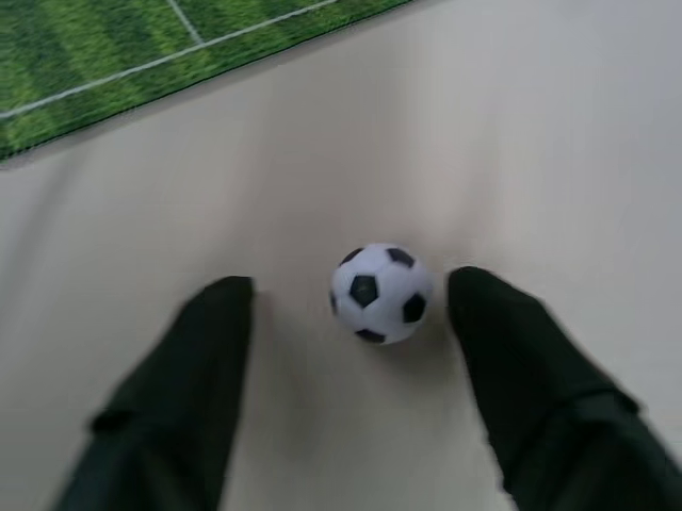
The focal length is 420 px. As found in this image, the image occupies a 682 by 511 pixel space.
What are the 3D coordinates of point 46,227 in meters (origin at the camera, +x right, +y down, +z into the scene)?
(-0.078, -0.008, 0.112)

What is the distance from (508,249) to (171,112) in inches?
4.38

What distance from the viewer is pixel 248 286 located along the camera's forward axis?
0.323 feet

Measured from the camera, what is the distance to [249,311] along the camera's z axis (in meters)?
0.096

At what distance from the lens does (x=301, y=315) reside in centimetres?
11.0

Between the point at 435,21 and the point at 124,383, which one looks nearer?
the point at 124,383

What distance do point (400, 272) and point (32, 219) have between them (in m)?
0.099

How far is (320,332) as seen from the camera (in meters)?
0.108

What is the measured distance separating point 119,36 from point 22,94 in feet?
0.110

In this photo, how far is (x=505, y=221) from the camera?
0.419 ft

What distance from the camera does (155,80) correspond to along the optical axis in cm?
12.9

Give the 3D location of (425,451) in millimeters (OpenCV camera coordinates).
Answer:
(20, 45, 95)

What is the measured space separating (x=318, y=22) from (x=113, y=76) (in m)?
0.069

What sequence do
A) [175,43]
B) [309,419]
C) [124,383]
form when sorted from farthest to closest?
1. [175,43]
2. [309,419]
3. [124,383]

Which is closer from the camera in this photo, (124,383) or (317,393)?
(124,383)

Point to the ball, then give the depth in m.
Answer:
(380, 293), 0.093 m

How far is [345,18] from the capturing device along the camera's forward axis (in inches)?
5.80

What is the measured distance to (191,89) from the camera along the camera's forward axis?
0.440 ft
